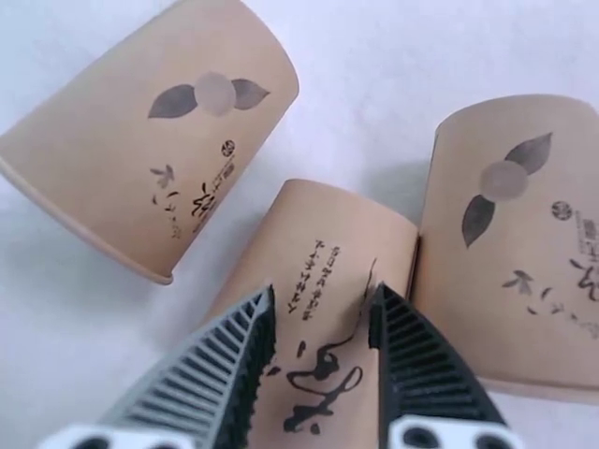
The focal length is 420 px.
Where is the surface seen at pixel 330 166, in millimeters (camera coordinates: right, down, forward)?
(15, -19, 157)

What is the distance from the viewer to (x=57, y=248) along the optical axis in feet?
0.53

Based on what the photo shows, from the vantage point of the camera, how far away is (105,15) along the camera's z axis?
0.16m

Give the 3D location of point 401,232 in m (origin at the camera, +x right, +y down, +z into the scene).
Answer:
(0.033, 0.004, 0.125)

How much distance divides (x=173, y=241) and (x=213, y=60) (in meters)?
0.05

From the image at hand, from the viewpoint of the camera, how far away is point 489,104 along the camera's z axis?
12.3 cm

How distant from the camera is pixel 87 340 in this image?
164mm

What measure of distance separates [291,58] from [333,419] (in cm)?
12.0

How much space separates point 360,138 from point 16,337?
151 millimetres

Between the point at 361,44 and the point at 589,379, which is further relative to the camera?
the point at 361,44

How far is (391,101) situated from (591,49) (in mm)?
74

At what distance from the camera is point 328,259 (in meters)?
0.12

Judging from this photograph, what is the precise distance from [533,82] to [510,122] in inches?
1.97

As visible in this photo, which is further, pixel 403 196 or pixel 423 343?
pixel 403 196

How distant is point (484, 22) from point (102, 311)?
0.18 meters

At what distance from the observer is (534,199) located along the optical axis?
0.11 meters

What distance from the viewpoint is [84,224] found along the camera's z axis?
10.3 cm

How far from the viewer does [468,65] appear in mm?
154

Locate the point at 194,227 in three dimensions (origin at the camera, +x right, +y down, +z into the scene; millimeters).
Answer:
(-27, 2, 122)

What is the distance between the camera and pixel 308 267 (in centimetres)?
11.6

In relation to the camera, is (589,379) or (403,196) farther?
(403,196)
